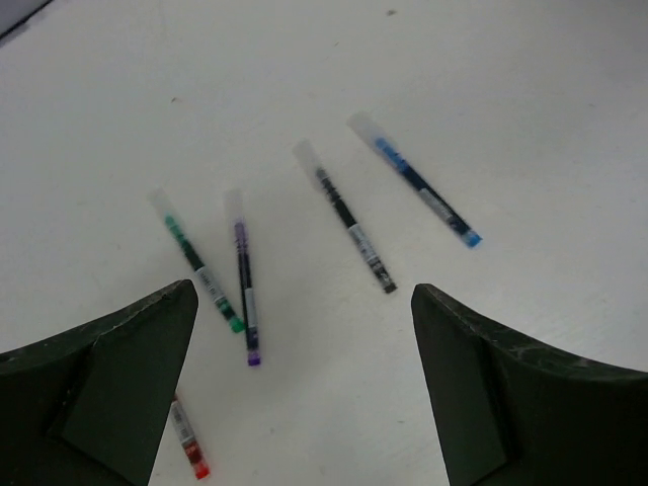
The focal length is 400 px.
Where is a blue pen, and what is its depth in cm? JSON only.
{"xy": [360, 124], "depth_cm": 33.0}
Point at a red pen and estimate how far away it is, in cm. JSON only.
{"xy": [178, 417], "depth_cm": 29.8}
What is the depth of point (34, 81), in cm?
38.7
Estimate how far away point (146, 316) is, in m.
0.111
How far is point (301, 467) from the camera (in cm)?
28.5
